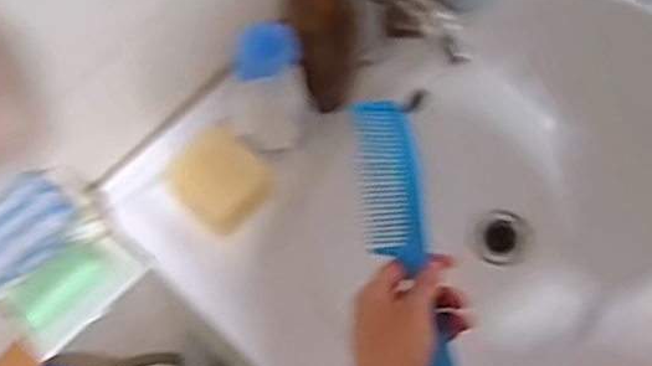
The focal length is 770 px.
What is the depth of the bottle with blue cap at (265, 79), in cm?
65.1
